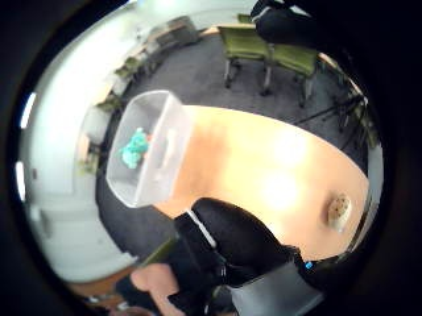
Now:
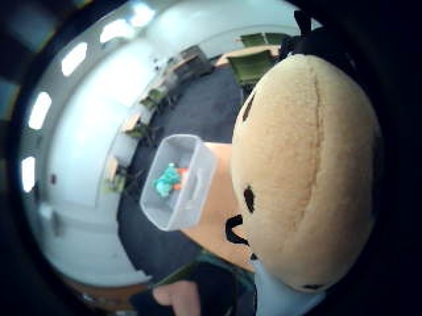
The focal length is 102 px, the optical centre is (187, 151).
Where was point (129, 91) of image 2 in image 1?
[104, 60]
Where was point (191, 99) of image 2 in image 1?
[171, 68]
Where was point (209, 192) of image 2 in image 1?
[183, 161]
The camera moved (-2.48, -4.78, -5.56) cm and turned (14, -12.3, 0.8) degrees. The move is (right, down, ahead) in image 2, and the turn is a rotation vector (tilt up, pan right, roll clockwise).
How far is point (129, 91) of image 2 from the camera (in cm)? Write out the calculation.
Match in image 1: (104, 60)
Lens distortion: too large to triangulate
Depth ≈ 207.2 cm
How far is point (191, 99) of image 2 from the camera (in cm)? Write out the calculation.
Match in image 1: (171, 68)
Lens distortion: too large to triangulate
Depth ≈ 188.6 cm
